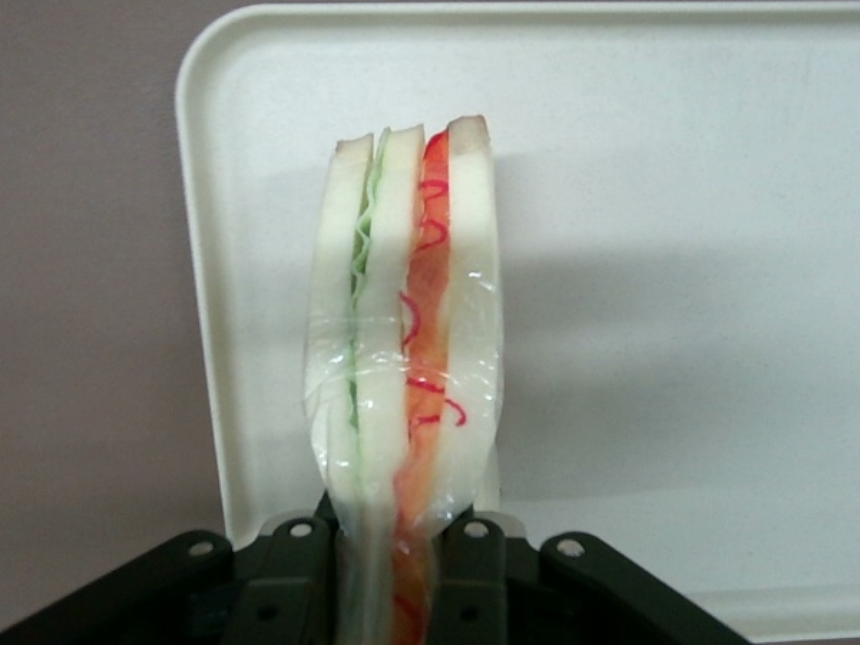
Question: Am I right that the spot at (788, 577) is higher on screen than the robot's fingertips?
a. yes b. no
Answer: b. no

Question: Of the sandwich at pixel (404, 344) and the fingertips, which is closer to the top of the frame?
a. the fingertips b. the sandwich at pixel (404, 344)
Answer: b. the sandwich at pixel (404, 344)

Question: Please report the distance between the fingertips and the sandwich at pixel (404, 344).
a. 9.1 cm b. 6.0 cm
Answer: b. 6.0 cm

